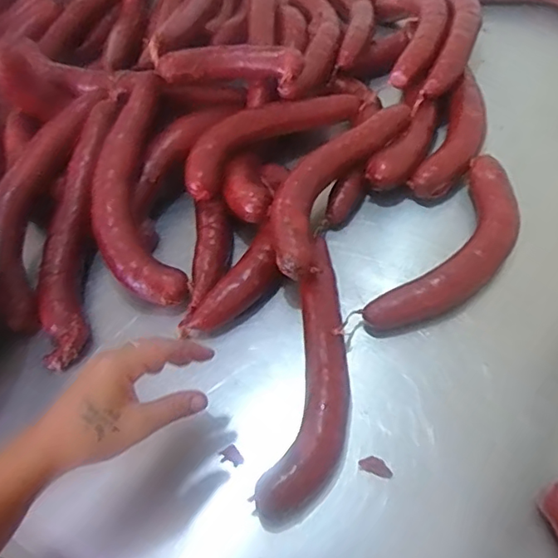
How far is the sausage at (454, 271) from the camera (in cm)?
58.4
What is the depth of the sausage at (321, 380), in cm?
51.7
